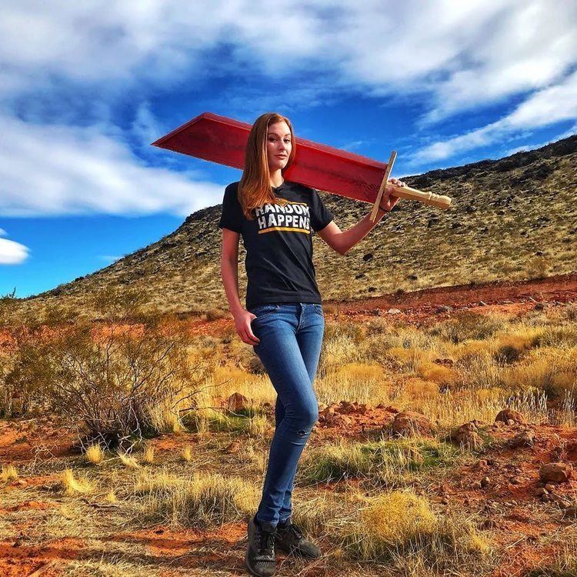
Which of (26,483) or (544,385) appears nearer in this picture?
(26,483)

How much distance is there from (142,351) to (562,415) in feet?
16.3

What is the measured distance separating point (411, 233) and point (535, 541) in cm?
3665

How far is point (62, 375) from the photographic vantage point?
5.71m

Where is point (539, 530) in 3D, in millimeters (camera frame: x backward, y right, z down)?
(-2900, 1474, 1420)

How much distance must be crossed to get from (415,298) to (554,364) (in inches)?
569

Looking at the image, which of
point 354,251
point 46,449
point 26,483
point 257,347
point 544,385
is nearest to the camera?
point 257,347

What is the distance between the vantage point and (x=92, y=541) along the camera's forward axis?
3.14m

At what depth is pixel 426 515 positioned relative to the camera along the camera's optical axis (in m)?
2.94

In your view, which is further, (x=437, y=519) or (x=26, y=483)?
(x=26, y=483)

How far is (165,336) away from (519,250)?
25799 millimetres

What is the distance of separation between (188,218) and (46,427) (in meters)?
62.3

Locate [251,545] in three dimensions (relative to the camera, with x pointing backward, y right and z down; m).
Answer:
(-2.64, -0.20, 1.37)

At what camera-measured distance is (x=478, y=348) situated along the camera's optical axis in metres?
10.2

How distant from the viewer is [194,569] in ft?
9.07

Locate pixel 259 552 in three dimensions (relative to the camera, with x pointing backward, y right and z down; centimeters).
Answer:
(-261, -15, 140)

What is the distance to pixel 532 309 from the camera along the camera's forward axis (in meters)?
15.3

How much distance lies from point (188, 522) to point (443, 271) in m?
25.6

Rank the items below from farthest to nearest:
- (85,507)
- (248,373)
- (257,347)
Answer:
1. (248,373)
2. (85,507)
3. (257,347)

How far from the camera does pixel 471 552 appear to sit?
2.71 m

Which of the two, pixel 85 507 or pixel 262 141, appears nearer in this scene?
pixel 262 141

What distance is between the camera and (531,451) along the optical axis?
163 inches

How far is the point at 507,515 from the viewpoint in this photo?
3.13 m
